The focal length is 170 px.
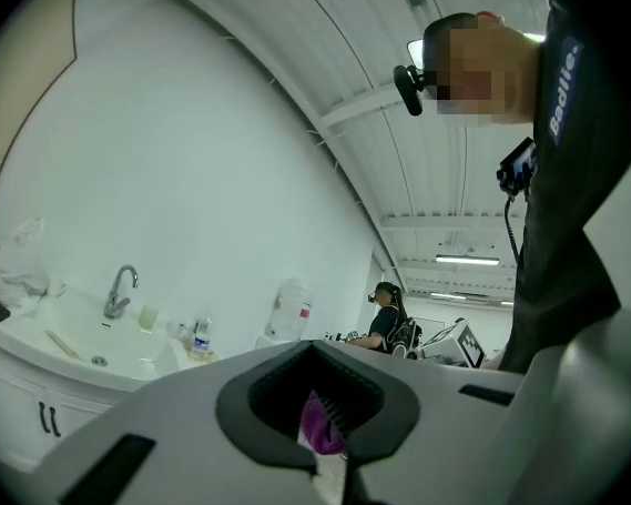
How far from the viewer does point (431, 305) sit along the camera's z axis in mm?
4417

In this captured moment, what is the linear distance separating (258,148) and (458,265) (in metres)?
4.26

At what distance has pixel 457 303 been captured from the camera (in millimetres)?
4035

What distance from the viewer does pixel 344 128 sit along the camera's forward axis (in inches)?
62.04

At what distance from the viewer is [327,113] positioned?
55.74 inches

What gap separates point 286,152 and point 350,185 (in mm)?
1203

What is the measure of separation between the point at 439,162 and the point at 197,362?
8.574 ft

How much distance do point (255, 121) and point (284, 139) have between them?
0.987 feet

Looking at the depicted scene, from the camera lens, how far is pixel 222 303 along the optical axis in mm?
932

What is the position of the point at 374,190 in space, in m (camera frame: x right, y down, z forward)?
(0.855, -0.908, 2.302)

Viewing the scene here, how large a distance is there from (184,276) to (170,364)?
0.46 m

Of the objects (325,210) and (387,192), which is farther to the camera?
(387,192)

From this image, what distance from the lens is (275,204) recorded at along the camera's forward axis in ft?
4.13

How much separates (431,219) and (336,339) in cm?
225.0

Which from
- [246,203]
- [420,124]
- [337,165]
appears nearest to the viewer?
[246,203]

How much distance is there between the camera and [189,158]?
0.75 metres

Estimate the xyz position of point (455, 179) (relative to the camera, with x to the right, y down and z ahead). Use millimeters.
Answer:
(1702, -907, 1624)

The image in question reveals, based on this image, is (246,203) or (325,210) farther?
(325,210)

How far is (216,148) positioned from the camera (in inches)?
34.31

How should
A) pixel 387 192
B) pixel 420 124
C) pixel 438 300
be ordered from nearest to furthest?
1. pixel 420 124
2. pixel 387 192
3. pixel 438 300

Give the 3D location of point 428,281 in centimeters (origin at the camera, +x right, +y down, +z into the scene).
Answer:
(328.2, 80.7, 429.6)

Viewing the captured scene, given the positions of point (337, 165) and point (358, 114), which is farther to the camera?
point (337, 165)

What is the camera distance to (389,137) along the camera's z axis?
150.8 cm
